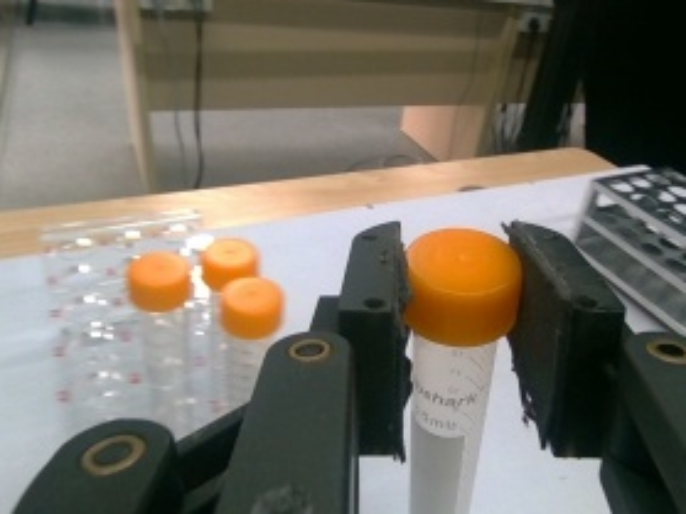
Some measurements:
straight-line distance the tube near (446, 438) to pixel (338, 119) - 2.46m
point-to-point distance pixel (188, 65)–pixel (116, 52) - 1.78m
pixel (338, 119) depth - 2.48m
nearer item, the tube near (446, 438) vs pixel (436, 210) - The tube near (446, 438)
more distant of pixel (183, 485) / pixel (148, 121) - Pixel (148, 121)
